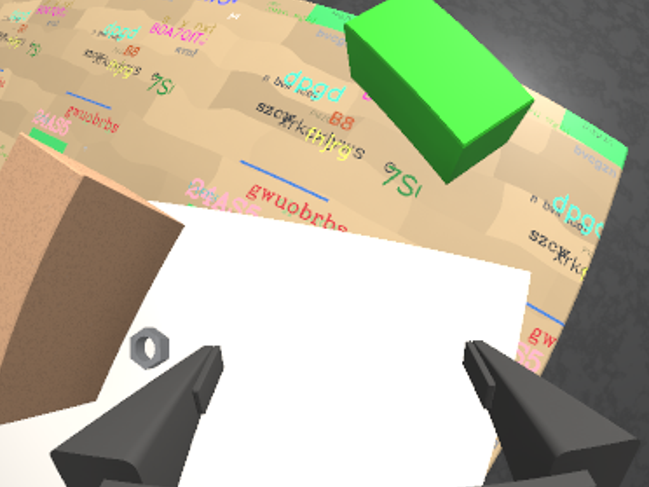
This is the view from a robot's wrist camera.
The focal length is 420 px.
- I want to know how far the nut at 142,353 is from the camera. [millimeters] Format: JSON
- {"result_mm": 208}
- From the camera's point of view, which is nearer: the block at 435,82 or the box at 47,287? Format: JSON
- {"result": "box"}
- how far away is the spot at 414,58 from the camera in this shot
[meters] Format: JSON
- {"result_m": 0.170}
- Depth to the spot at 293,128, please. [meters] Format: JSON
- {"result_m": 0.224}
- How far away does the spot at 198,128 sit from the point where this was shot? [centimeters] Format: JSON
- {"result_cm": 23.3}
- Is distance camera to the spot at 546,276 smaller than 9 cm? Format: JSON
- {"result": false}
